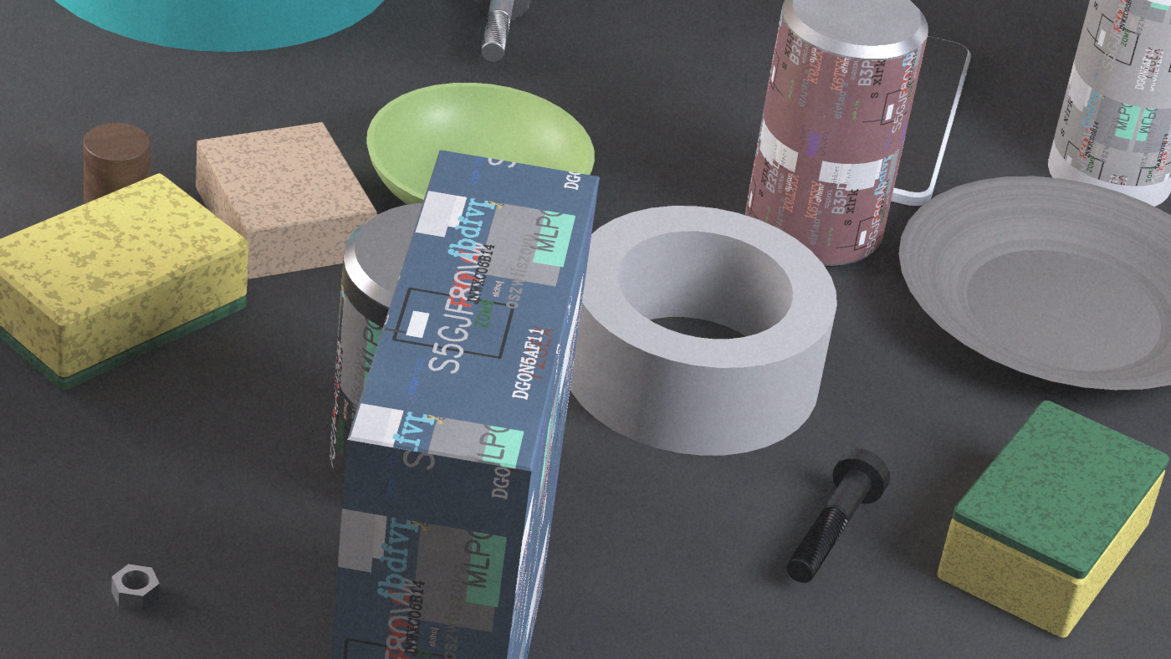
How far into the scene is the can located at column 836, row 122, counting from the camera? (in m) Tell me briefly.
Maybe 1.22 metres.
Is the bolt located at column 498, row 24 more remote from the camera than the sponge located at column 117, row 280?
yes
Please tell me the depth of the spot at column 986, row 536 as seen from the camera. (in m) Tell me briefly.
1.09 metres from the camera.
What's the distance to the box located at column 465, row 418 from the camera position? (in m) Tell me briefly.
Maybe 0.85 metres.
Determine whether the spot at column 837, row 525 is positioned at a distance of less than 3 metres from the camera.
yes
